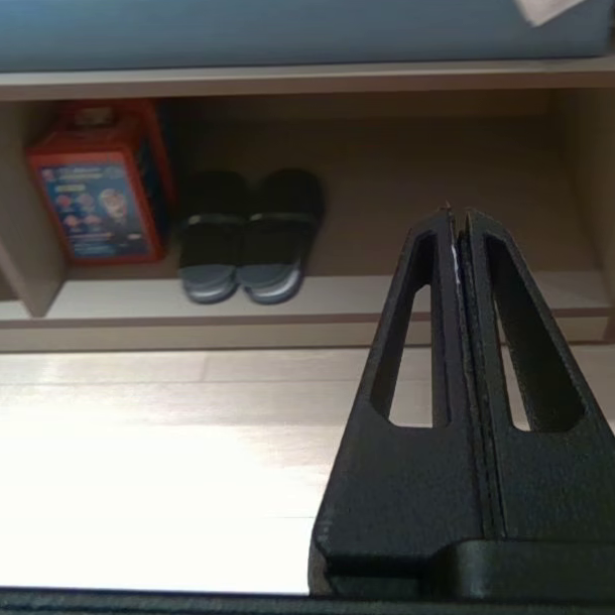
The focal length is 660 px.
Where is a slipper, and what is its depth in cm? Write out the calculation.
Position in the image: (287, 215)
Opposite edges: (246, 226), (311, 245)
Apparent span = sqrt((311 - 246)**2 + (245 - 226)**2) = 68 px
Physical span ~ 10.1 cm
Depth = focal length * physical span / apparent span = 660 * 10.1 / 68 = 98.0 cm
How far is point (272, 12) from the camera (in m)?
0.643
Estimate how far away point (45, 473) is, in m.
0.812
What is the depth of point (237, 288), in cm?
92.4
